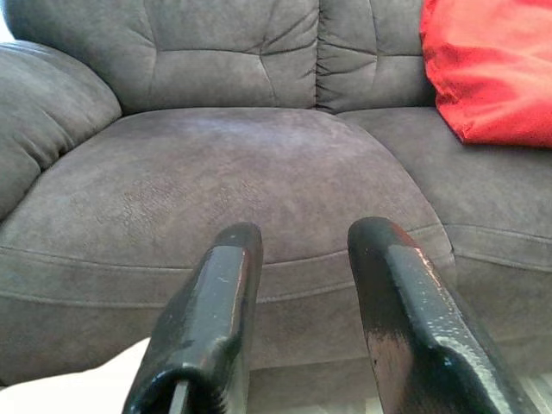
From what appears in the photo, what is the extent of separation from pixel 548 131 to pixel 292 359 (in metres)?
0.464

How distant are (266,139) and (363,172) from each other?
142mm

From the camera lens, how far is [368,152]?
1.626 ft

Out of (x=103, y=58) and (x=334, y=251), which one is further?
(x=103, y=58)

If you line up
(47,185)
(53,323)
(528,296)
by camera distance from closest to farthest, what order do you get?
1. (53,323)
2. (47,185)
3. (528,296)

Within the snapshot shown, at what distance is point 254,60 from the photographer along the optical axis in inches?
30.48

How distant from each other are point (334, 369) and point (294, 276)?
0.170 m

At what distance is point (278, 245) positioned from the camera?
36.5 cm

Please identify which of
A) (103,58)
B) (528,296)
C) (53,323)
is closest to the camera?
(53,323)

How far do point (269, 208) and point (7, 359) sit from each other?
30.2 cm

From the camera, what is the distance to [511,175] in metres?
0.469

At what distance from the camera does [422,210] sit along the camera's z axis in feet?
1.395

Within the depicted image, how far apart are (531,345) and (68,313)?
59.0 cm

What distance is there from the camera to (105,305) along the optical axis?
337mm

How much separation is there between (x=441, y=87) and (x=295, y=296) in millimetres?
556

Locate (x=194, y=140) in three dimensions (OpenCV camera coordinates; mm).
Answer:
(-111, -82, 475)

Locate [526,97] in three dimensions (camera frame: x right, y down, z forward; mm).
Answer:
(356, -144, 489)

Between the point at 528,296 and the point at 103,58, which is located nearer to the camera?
the point at 528,296

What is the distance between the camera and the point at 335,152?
1.556 ft

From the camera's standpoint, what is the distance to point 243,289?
65mm

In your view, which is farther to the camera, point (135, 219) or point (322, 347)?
point (322, 347)

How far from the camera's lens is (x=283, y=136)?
0.502 m

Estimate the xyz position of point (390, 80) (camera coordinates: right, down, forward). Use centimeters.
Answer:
(27.6, -28.6, 83.0)
